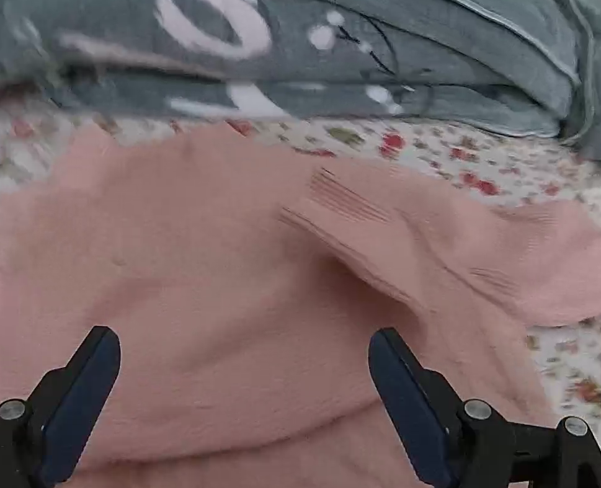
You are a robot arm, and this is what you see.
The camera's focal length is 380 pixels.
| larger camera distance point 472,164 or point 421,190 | Point 472,164 |
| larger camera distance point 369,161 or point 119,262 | Point 369,161 |
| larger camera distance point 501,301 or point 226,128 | Point 226,128 |
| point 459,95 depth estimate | 36.2 centimeters |
